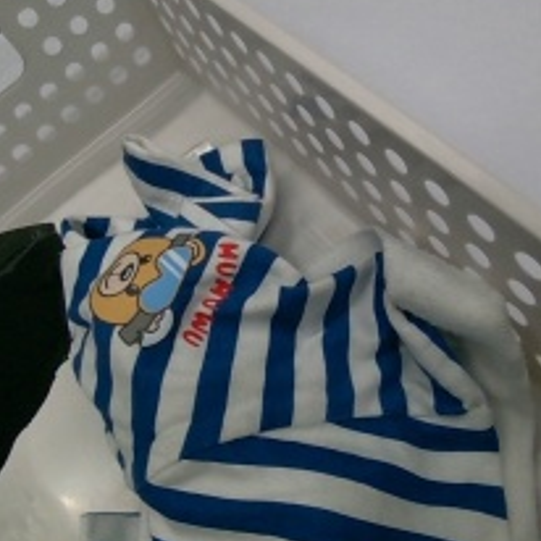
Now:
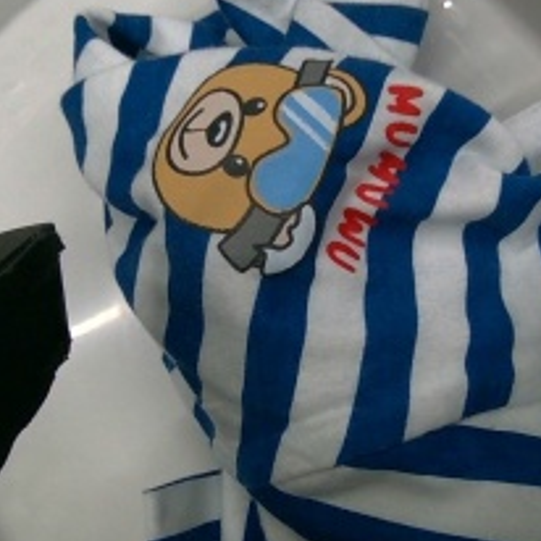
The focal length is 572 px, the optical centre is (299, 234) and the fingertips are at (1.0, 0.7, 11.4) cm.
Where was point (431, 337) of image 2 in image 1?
[240, 382]
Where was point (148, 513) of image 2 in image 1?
[83, 529]
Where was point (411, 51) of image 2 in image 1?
[249, 226]
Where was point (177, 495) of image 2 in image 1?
[105, 521]
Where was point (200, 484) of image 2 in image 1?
[123, 520]
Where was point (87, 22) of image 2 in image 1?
[69, 222]
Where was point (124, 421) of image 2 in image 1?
[76, 478]
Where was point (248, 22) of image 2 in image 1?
[161, 216]
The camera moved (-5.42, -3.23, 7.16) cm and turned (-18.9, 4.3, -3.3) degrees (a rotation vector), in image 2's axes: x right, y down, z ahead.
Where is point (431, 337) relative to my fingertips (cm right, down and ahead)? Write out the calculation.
In image 1: (240, 382)
Lens distortion: small
With the camera's turn undone = (240, 382) rotated by (18.9, -4.3, 3.3) degrees = (195, 186)
Parallax in x = 195 - 431 = -236 px
Pixels from centre = 195 - 299 = -104 px
Depth = (focal length · move right - pixels from centre · move ahead) / parallax = (572 · (-5.42) - (-104) · 7.16) / (-236) = (-3100.24 - (-744.64)) / (-236) = -2355.6 / (-236) = 10.0 cm
Right of the camera = (x - centre x) · depth / focal length = (431 - 299) · 10.0 / 572 = 2.3 cm
Down from the camera = (y - centre y) · depth / focal length = (337 - 234) · 10.0 / 572 = 1.8 cm
From the fingertips = (right, down, depth) - fingertips = (2.3, 1.8, 10.0) - (1.0, 0.7, 11.4) = (1.3, 1.1, -1.4) cm
Is that point where the fingertips would close? yes
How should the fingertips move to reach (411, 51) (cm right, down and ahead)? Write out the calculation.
In image 1: (249, 226)
Lens distortion: small
With the camera's turn undone = (249, 226) rotated by (18.9, -4.3, 3.3) degrees = (207, 24)
Parallax in x = 207 - 411 = -204 px
Pixels from centre = 207 - 299 = -92 px
Depth = (focal length · move right - pixels from centre · move ahead) / parallax = (572 · (-5.42) - (-92) · 7.16) / (-204) = (-3100.24 - (-658.72)) / (-204) = -2441.52 / (-204) = 12.0 cm
Right of the camera = (x - centre x) · depth / focal length = (411 - 299) · 12.0 / 572 = 2.3 cm
Down from the camera = (y - centre y) · depth / focal length = (51 - 234) · 12.0 / 572 = -3.8 cm
From the fingertips = (right, down, depth) - fingertips = (2.3, -3.8, 12.0) - (1.0, 0.7, 11.4) = (1.3, -4.5, 0.6) cm
Is that point where the fingertips would close? no
